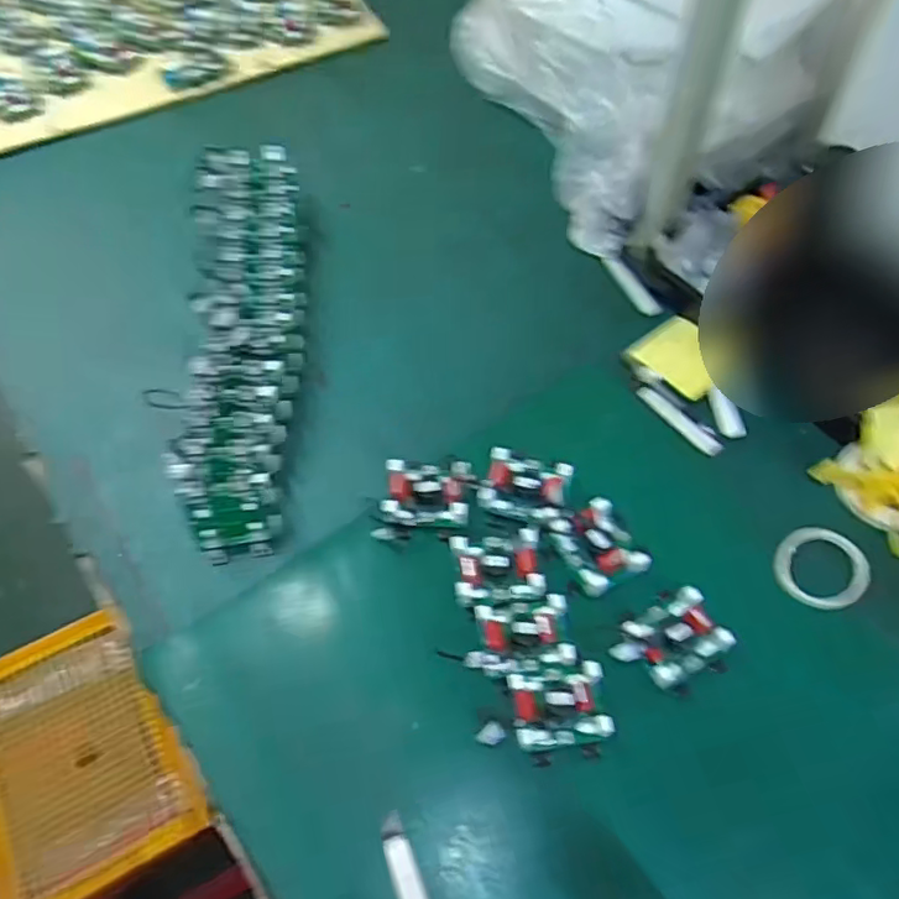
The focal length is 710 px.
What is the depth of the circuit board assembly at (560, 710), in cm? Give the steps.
Endpoints: (513, 732), (611, 716)
Actual size ≈ 9.7 cm
Apparent size = √((611 − 513)² + (732 − 716)²) = 99 px
Depth = focal length × actual size ÷ apparent size = 710 × 9.7 ÷ 99 = 69.6 cm
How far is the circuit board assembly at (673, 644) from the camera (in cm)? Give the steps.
Endpoints: (610, 657), (704, 597)
Actual size ≈ 11.3 cm
Apparent size = √((704 − 610)² + (657 − 597)²) = 112 px
Depth = focal length × actual size ÷ apparent size = 710 × 11.3 ÷ 112 = 71.6 cm
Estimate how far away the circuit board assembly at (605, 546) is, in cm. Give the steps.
Endpoints: (554, 516), (605, 593)
Actual size ≈ 10.1 cm
Apparent size = √((605 − 554)² + (593 − 516)²) = 92 px
Depth = focal length × actual size ÷ apparent size = 710 × 10.1 ÷ 92 = 77.9 cm
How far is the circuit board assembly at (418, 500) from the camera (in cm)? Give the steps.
Endpoints: (376, 503), (471, 503)
Actual size ≈ 10.5 cm
Apparent size = 471 − 376 = 95 px
Depth = focal length × actual size ÷ apparent size = 710 × 10.5 ÷ 95 = 78.5 cm
